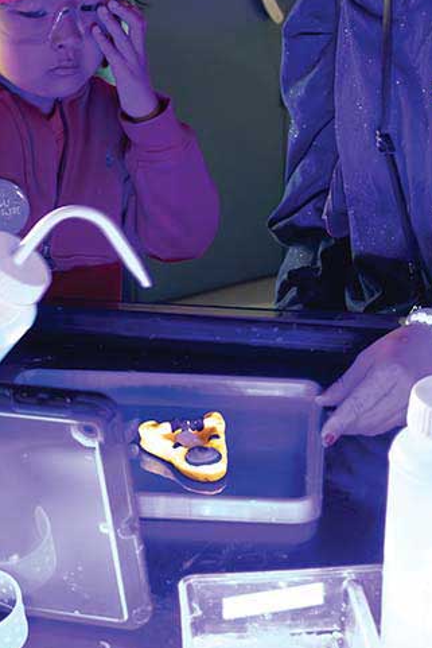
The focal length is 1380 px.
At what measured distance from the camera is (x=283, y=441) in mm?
1044

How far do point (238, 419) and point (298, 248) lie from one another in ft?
2.04

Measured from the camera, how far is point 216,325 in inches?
48.8

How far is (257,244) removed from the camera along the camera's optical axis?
397 centimetres

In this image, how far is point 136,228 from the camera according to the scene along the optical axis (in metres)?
1.79

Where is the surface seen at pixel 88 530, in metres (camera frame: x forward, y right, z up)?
(0.82, -0.07, -0.12)

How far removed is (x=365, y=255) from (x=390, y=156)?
135mm

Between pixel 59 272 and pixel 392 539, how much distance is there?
2.97ft

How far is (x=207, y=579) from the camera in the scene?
0.87 m

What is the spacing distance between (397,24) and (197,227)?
0.44 metres

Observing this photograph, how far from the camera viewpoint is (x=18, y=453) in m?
0.80

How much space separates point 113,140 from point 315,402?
2.45 feet

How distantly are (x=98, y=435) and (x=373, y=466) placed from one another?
329 mm

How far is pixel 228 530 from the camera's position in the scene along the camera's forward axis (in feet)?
3.09

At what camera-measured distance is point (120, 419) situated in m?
0.77

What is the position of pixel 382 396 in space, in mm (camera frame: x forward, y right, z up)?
(1071, 129, -56)

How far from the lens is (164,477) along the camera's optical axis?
0.98 m

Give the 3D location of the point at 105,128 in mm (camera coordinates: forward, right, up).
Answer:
(1728, -139, 245)
